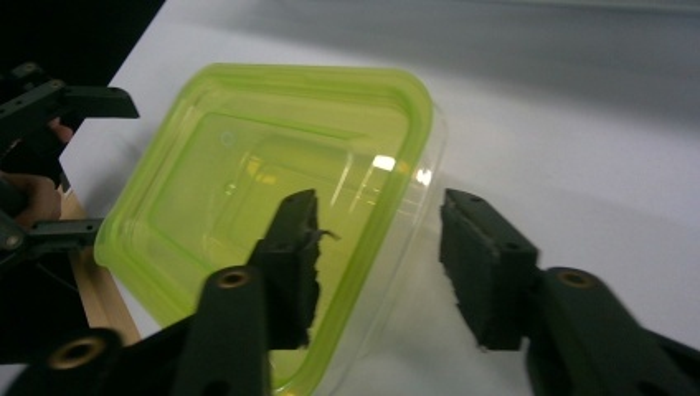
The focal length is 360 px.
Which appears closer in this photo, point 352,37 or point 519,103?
point 519,103

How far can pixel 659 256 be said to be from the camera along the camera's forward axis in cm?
10.4

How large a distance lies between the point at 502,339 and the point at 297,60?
0.674 ft

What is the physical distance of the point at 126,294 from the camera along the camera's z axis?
9.36 inches

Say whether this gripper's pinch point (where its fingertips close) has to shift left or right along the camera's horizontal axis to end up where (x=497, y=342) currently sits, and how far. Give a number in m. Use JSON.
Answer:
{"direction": "right", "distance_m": 0.023}

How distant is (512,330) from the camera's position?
2.99 inches

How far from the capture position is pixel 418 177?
0.508 feet

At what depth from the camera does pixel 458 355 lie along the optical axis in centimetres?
12.3

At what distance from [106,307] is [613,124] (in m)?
0.303

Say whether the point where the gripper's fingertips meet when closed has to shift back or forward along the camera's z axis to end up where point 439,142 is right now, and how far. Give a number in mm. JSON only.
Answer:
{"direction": "forward", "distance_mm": 43}

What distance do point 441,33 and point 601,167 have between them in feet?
0.320

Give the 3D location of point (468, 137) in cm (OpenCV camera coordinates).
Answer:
(5.0, -2.5, 14.9)

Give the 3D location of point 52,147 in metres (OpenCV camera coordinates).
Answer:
(-0.198, -0.034, 0.237)

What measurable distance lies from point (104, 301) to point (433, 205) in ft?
0.786

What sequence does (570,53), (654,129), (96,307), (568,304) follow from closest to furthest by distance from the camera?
(568,304) → (654,129) → (570,53) → (96,307)

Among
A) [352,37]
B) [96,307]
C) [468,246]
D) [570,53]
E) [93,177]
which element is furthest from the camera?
[93,177]

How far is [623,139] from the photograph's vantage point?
0.119 m

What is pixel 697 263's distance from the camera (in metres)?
0.099

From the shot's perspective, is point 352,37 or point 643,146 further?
point 352,37

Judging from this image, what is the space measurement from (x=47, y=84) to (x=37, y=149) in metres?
0.045

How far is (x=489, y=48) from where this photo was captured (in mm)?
157

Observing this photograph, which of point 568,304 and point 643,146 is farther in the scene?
point 643,146

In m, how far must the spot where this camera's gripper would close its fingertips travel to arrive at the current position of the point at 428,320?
0.047

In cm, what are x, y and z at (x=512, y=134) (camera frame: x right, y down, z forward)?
(6.4, -2.5, 13.9)

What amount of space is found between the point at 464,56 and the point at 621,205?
0.296ft

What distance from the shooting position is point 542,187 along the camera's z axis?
0.418 feet

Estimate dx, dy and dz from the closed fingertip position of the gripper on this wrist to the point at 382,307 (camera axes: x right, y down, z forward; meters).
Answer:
(0.005, 0.036, 0.032)
